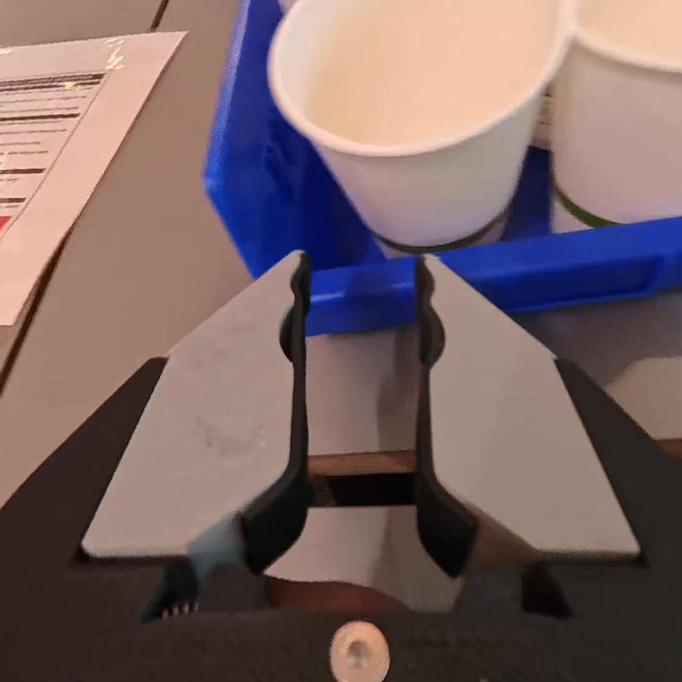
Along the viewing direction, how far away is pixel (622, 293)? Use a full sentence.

Measured from the camera, pixel (622, 293) is 18.5 cm away.

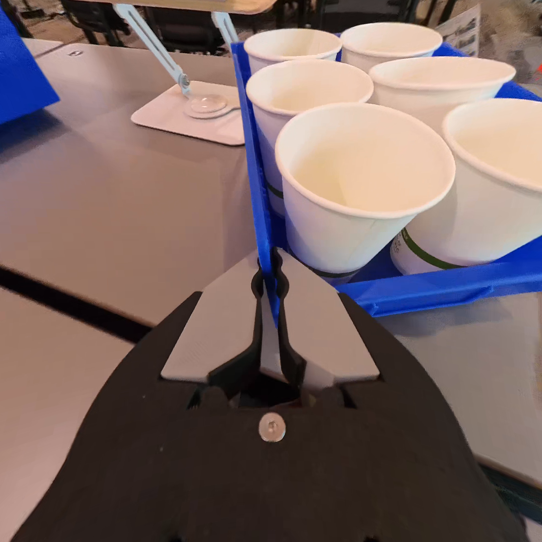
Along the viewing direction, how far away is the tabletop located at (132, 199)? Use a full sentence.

Measured from the camera, the tabletop located at (132, 199) is 27.5 cm away.

